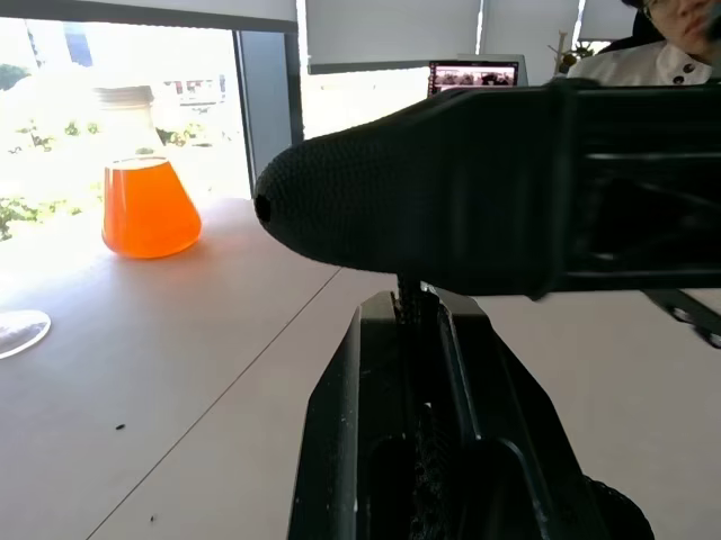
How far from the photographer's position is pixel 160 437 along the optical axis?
0.254 meters

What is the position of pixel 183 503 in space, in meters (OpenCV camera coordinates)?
(-0.087, 0.114, 0.216)

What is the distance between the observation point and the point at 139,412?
27.2 centimetres

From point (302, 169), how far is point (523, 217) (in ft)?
0.104

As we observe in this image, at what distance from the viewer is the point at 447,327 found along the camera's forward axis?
0.241ft

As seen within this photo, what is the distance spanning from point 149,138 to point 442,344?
449 millimetres

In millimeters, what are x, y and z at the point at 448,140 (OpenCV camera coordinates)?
(12, -18, 61)

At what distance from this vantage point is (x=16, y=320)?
0.357m

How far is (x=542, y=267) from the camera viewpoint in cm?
6.3

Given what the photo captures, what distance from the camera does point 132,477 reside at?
0.229m

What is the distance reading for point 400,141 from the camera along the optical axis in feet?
0.203

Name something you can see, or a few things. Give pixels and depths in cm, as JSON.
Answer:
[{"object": "orange flask", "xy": [149, 190], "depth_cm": 45.3}]

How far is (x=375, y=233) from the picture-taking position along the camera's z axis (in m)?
0.064

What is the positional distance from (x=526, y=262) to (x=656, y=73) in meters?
1.028

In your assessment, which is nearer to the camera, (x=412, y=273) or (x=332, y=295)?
(x=412, y=273)

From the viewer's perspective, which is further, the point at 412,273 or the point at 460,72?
the point at 460,72

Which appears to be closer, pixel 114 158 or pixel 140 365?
pixel 140 365
